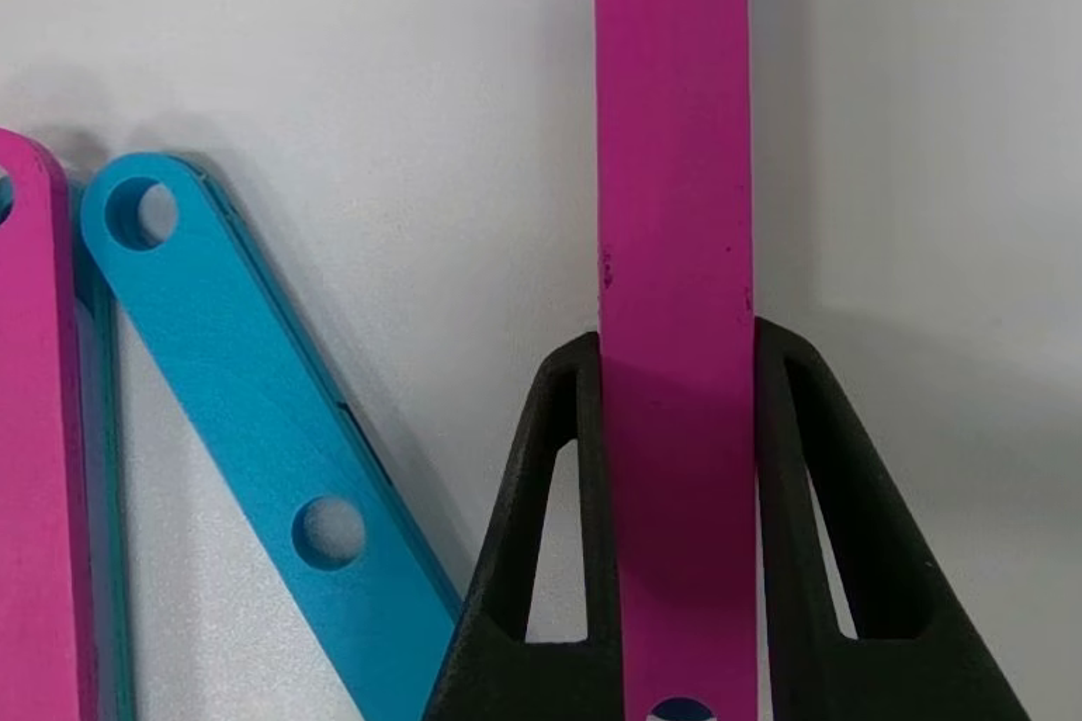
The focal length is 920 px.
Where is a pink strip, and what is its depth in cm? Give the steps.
Pixel: (675, 162)
Opposite edges: (600, 342), (754, 339)
Span in pixels = sqrt((754 - 600)**2 + (342 - 339)**2) = 154 px
Actual span ~ 1.9 cm
Depth = focal length * actual span / span in pixels = 920 * 1.9 / 154 = 11.4 cm
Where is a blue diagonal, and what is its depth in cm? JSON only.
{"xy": [262, 444], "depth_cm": 12.4}
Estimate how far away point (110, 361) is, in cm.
13.2
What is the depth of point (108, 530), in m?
0.129
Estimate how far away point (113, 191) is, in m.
0.126
